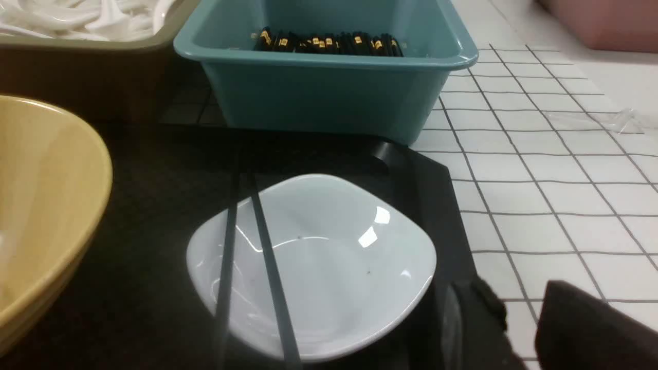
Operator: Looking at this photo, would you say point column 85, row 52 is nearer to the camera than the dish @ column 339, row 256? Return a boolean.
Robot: False
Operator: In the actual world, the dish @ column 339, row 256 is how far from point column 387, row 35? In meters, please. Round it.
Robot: 0.40 meters.
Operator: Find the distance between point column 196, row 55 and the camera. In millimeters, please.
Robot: 339 millimeters.
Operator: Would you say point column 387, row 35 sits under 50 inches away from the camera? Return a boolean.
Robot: True
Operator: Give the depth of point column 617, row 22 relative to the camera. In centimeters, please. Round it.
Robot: 61 centimeters.
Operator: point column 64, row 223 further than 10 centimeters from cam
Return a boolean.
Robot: True
